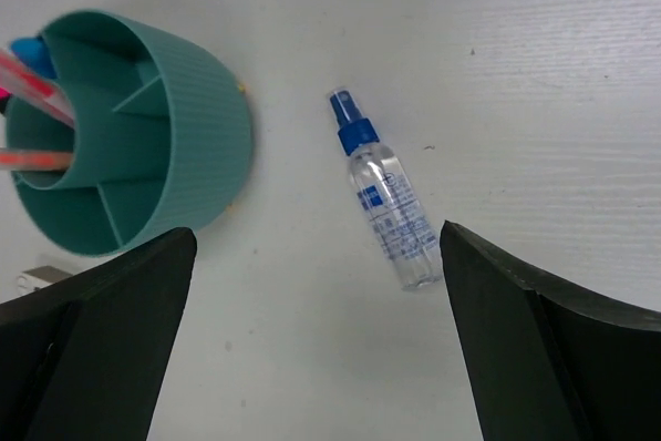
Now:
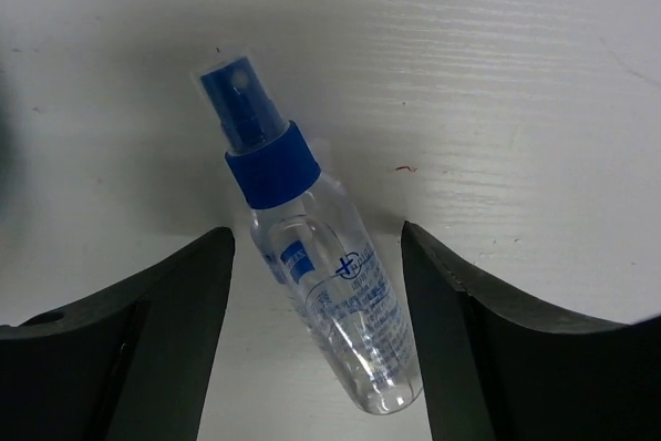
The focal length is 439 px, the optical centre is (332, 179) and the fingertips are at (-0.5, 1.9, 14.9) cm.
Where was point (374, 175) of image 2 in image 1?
[416, 154]
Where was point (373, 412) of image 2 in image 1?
[406, 288]
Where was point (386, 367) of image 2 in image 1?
[415, 248]
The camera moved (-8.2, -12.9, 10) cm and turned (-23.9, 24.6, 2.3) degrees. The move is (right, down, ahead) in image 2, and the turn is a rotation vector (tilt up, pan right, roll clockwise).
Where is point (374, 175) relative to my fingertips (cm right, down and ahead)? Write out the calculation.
Same point in image 1: (416, 154)
Lens distortion: small
With the camera's turn undone = (416, 154) rotated by (23.9, -24.6, -2.3) degrees = (214, -51)
Shift in y = -51 - 175 = -226 px
Pixels from centre = -51 - 179 = -230 px
Depth = (focal length * move down - pixels from centre * move ahead) / shift = (439 * (-12.9) - (-230) * 10) / (-226) = (-5663.1 - (-2300)) / (-226) = -3363.1 / (-226) = 14.9 cm
Right of the camera = (x - centre x) * depth / focal length = (374 - 332) * 14.9 / 439 = 1.4 cm
Down from the camera = (y - centre y) * depth / focal length = (175 - 179) * 14.9 / 439 = -0.1 cm
Offset = (right, down, depth) - fingertips = (1.4, -0.1, 14.9) - (-0.5, 1.9, 14.9) = (1.9, -2.0, 0.0) cm
Between the fingers? no
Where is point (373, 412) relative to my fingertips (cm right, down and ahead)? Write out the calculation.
Same point in image 1: (406, 288)
Lens distortion: small
With the camera's turn undone = (406, 288) rotated by (23.9, -24.6, -2.3) degrees = (212, 100)
Shift in y = 100 - 412 = -312 px
Pixels from centre = 100 - 179 = -79 px
Depth = (focal length * move down - pixels from centre * move ahead) / shift = (439 * (-12.9) - (-79) * 10) / (-312) = (-5663.1 - (-790)) / (-312) = -4873.1 / (-312) = 15.6 cm
Right of the camera = (x - centre x) * depth / focal length = (373 - 332) * 15.6 / 439 = 1.5 cm
Down from the camera = (y - centre y) * depth / focal length = (412 - 179) * 15.6 / 439 = 8.3 cm
Offset = (right, down, depth) - fingertips = (1.5, 8.3, 15.6) - (-0.5, 1.9, 14.9) = (2.0, 6.4, 0.7) cm
Between the fingers? no
